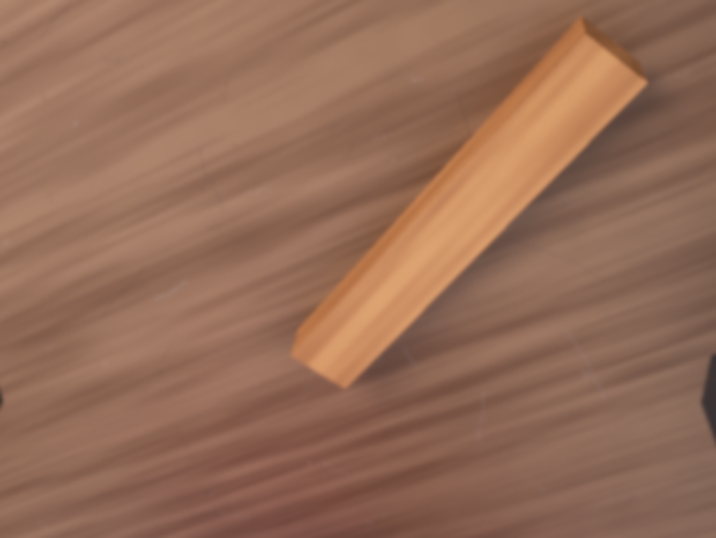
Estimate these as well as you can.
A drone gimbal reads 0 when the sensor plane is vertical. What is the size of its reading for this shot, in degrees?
54 degrees.
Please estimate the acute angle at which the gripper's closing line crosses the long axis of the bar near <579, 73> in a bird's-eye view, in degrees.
53 degrees.
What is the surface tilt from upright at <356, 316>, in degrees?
90 degrees.
